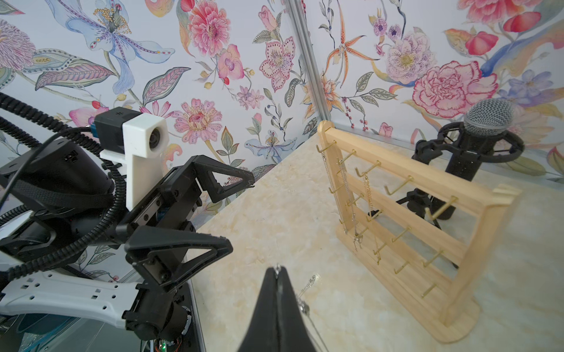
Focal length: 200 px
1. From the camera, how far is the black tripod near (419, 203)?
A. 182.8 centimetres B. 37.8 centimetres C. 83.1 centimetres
B. 37.8 centimetres
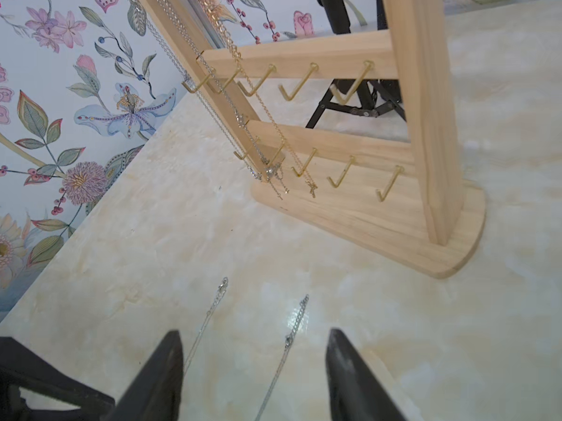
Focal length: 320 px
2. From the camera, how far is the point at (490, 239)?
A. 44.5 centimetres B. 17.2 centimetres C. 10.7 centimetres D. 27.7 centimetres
D. 27.7 centimetres
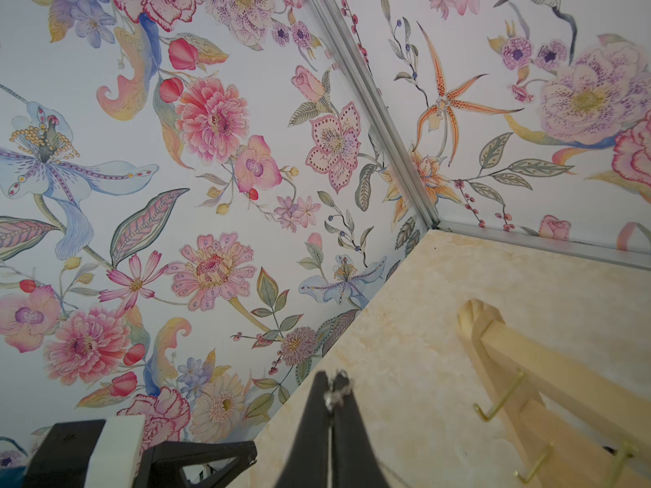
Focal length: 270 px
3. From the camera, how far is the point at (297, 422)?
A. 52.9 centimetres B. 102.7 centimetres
A. 52.9 centimetres
